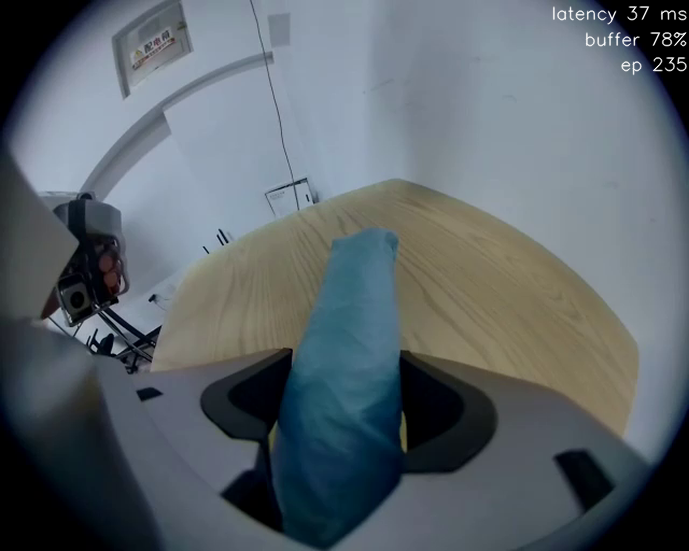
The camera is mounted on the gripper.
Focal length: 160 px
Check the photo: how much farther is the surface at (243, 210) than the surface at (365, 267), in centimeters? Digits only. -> 85.0
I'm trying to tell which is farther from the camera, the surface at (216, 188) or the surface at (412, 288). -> surface at (216, 188)
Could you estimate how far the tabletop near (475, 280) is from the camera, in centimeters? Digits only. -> 15.4
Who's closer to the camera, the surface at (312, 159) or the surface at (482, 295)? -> surface at (482, 295)
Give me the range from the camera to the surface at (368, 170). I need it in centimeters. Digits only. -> 50.7
